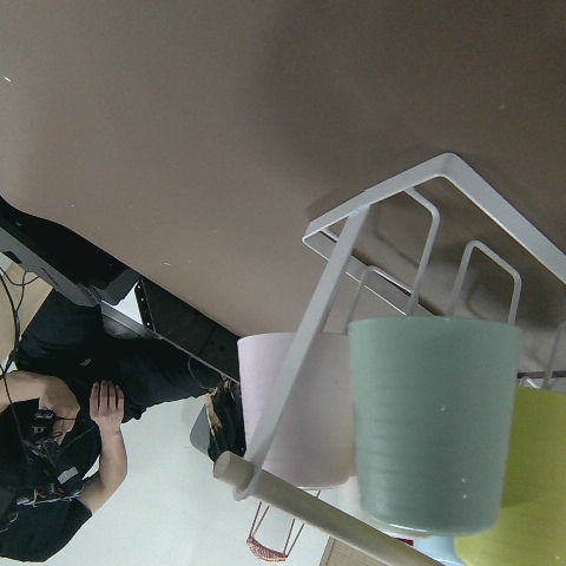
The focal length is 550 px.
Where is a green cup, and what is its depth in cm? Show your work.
Pixel: (434, 377)
Edges: (425, 532), (435, 318)
Size in pixels = sqrt((435 - 425)^2 + (532 - 318)^2) = 214 px
Actual size: about 8.2 cm
Depth = focal length * actual size / size in pixels = 550 * 8.2 / 214 = 21.1 cm
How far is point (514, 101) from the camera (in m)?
0.224
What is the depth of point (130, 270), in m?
0.655
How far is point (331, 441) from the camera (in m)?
0.295
